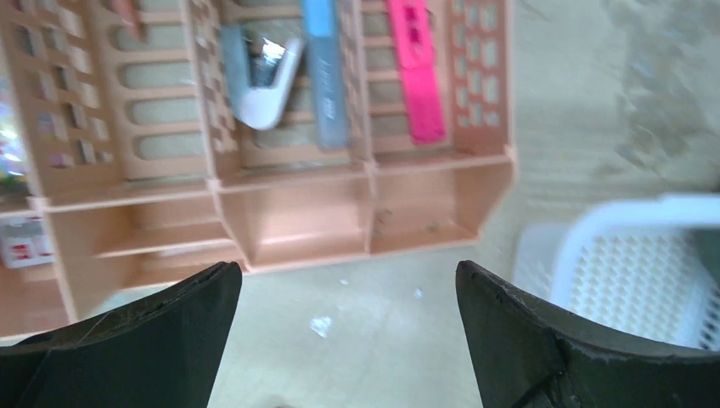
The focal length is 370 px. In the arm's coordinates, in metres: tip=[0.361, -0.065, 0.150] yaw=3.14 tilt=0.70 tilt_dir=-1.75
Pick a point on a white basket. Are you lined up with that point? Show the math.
White basket: at (623, 275)
Where the gripper would land if it went straight down: (330, 218)
Gap right in the picture ~ 0.273 m
Gap up in the picture ~ -0.064 m
Picture right, in the arm's axes = (cos(yaw), sin(yaw)) = (cos(3.14), sin(3.14)) = (-1.000, 0.002)
Picture up, in the arm's axes = (-sin(yaw), cos(yaw)) = (-0.002, -1.000)
Move = gap right * picture right + gap up * picture up = 0.273 * (-1.000, 0.002) + (-0.064) * (-0.002, -1.000) = (-0.273, 0.065) m
Target = tip + move = (0.361, -0.065) + (-0.273, 0.065) = (0.088, 0.000) m
Length of the move = sqrt((-0.273)**2 + 0.065**2) = 0.281 m
Lined up (within 0.02 m)? 0.281 >= 0.02, so no
